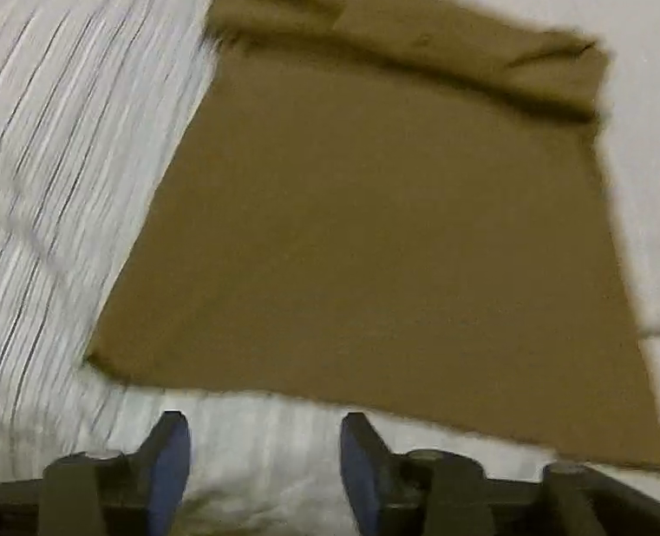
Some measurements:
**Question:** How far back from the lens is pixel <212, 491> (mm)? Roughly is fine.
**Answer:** ~314 mm.

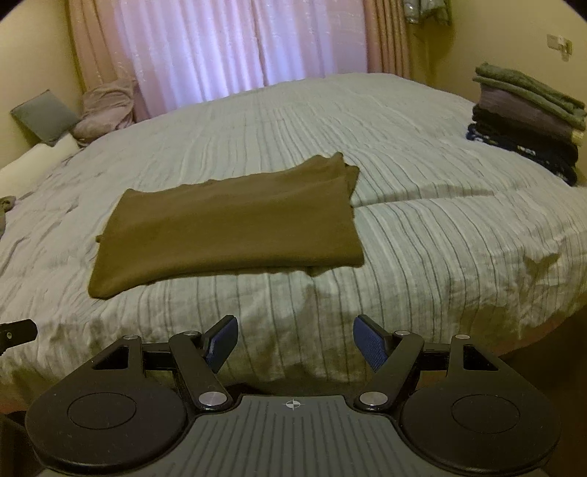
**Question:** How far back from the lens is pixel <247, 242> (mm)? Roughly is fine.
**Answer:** ~305 mm.

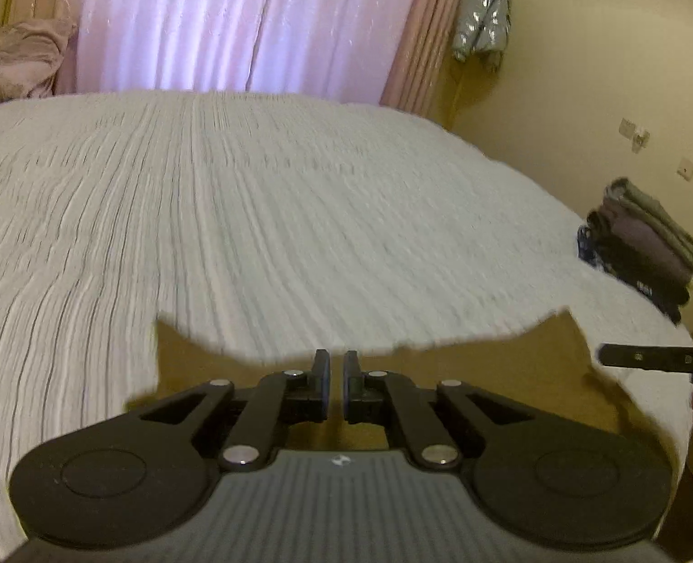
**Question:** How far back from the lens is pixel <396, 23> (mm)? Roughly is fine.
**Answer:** ~1483 mm.

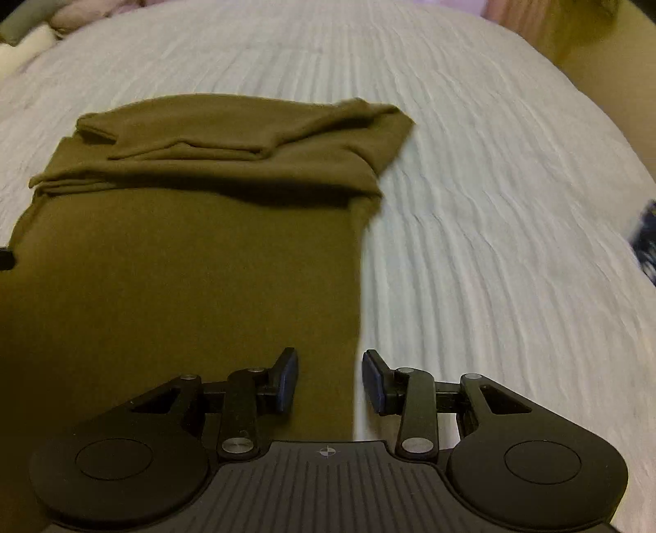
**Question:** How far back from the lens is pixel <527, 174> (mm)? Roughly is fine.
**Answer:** ~246 mm.

